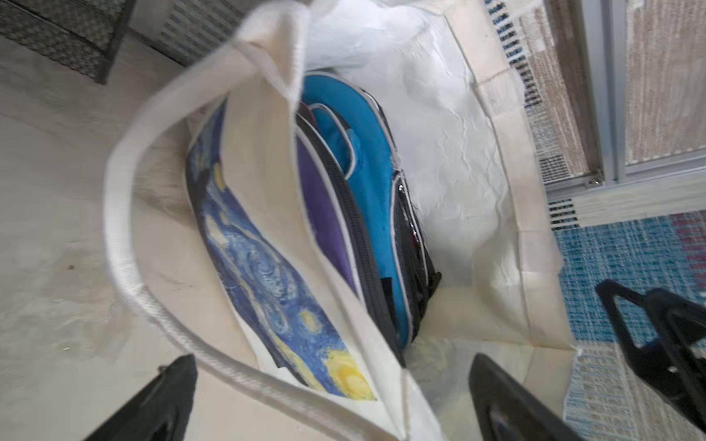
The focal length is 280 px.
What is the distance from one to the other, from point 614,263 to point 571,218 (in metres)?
0.11

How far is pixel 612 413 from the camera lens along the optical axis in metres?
0.57

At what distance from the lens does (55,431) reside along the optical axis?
0.678 ft

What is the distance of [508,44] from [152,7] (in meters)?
0.41

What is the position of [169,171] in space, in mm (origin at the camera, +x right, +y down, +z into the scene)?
(-199, -50, 291)

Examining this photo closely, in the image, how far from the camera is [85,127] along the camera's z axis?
248 mm

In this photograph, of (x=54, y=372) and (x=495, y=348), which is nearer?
(x=54, y=372)

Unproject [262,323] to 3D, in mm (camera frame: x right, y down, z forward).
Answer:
(-78, 81, 237)

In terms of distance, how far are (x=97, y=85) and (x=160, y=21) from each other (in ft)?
0.34

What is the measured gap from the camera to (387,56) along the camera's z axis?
0.837ft

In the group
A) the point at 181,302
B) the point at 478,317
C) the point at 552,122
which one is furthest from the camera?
the point at 552,122

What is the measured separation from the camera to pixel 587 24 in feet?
0.90

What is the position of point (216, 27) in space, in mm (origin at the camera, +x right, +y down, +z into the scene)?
(-159, -210, 309)

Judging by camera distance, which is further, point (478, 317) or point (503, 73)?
point (478, 317)

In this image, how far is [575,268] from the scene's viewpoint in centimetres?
63.7

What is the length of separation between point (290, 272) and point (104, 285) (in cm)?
20.2

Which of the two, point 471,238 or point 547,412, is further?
point 471,238

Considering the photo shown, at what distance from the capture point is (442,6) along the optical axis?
21.6 cm

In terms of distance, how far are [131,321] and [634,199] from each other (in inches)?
32.89

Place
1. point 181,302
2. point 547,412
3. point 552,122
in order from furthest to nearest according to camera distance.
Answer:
point 552,122 > point 181,302 > point 547,412

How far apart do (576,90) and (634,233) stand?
360 millimetres

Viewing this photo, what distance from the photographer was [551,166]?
58.2cm

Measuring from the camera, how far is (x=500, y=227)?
12.37 inches
